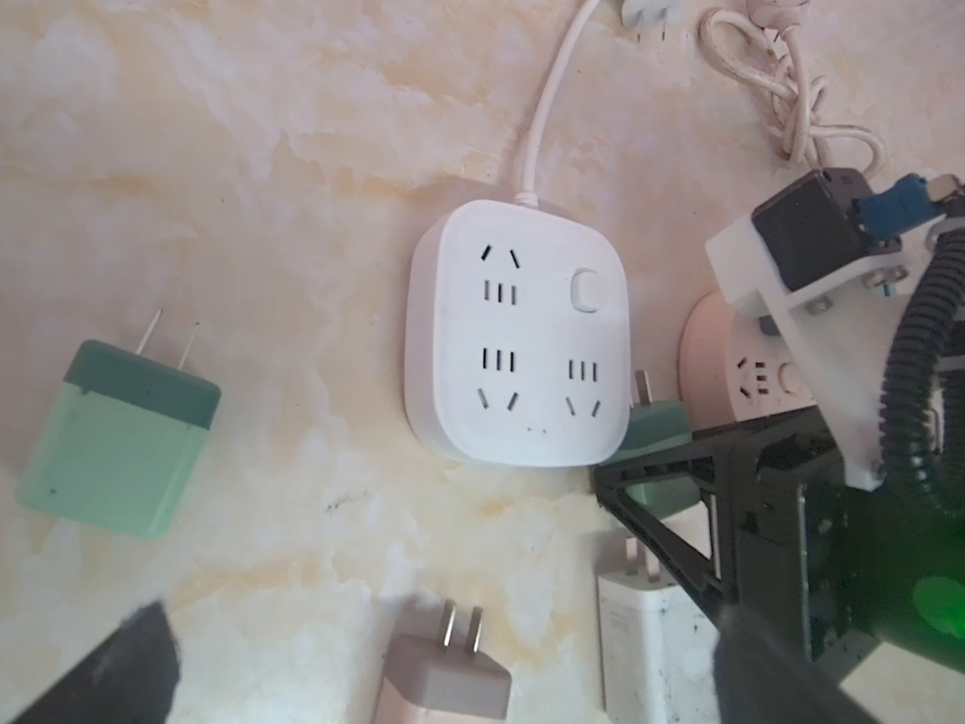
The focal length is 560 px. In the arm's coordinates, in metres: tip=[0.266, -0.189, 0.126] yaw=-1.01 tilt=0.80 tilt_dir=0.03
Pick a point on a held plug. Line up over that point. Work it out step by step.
Held plug: at (659, 426)
Where the gripper would land: (274, 541)
Offset right in the picture ≈ 0.163 m
Offset up in the picture ≈ 0.038 m
Picture right, in the arm's axes = (cos(yaw), sin(yaw)) = (cos(-1.01), sin(-1.01)) = (0.532, -0.847)
Picture up, in the arm's axes = (-sin(yaw), cos(yaw)) = (0.847, 0.532)
Move = offset right × picture right + offset up × picture up = 0.163 × (0.532, -0.847) + 0.038 × (0.847, 0.532) = (0.119, -0.118) m
New position = tip + move = (0.266, -0.189) + (0.119, -0.118) = (0.385, -0.307) m
Distance to move = √(0.119² + (-0.118)²) = 0.168 m
Lined up before moving (within 0.02 m)? 0.168 ≥ 0.02, so no
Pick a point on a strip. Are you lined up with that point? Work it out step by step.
Strip: at (516, 338)
Where the gripper would land: (274, 541)
Offset right in the picture ≈ 0.084 m
Offset up in the picture ≈ 0.069 m
Picture right, in the arm's axes = (cos(yaw), sin(yaw)) = (cos(-1.01), sin(-1.01)) = (0.532, -0.847)
Picture up, in the arm's axes = (-sin(yaw), cos(yaw)) = (0.847, 0.532)
Move = offset right × picture right + offset up × picture up = 0.084 × (0.532, -0.847) + 0.069 × (0.847, 0.532) = (0.103, -0.034) m
New position = tip + move = (0.266, -0.189) + (0.103, -0.034) = (0.369, -0.223) m
Distance to move = √(0.103² + (-0.034)²) = 0.108 m
Lined up (within 0.02 m)? 0.108 ≥ 0.02, so no
